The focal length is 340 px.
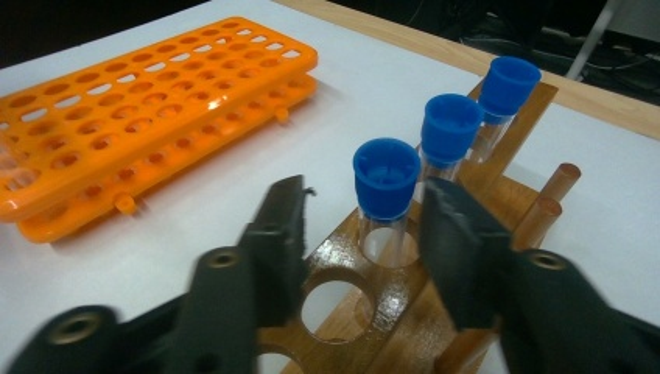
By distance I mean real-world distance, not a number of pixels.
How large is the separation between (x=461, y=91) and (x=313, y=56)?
0.492ft

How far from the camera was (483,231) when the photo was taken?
0.067m

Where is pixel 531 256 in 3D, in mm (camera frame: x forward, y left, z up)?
(65, -39, -14)

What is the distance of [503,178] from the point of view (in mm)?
228

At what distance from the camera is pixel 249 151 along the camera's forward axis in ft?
0.901

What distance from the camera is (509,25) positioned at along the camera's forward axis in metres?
1.617

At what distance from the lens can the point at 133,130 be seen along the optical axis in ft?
0.751

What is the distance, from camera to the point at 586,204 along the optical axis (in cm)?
23.2

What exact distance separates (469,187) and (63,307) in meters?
0.222

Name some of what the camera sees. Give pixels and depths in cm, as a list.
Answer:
- wooden rack [405,310]: 10.0 cm

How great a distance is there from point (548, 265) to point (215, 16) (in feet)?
1.686

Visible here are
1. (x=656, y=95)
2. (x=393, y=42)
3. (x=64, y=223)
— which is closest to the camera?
(x=64, y=223)

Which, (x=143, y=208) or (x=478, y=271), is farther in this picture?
(x=143, y=208)

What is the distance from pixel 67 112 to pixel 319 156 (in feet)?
0.588

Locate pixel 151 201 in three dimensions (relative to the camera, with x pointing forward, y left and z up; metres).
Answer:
(0.240, 0.127, -0.011)

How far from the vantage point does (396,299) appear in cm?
10.0

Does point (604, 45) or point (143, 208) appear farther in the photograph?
point (604, 45)

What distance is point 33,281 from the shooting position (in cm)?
20.0
